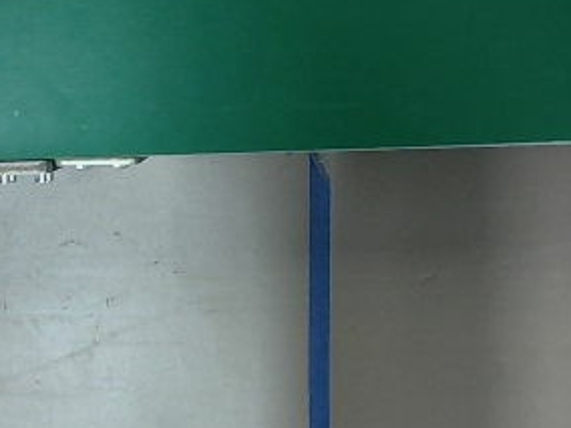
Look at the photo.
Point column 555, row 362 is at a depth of 0.457 meters.
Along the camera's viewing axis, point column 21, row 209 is 0.438 meters out.
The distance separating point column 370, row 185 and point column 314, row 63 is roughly 0.095 meters.
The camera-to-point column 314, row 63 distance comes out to 0.362 meters.
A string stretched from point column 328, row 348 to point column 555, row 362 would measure 0.111 meters.
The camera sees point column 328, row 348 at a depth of 0.453 meters.
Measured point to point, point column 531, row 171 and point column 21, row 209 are 0.241 meters apart.
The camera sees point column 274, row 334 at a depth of 0.451 meters.
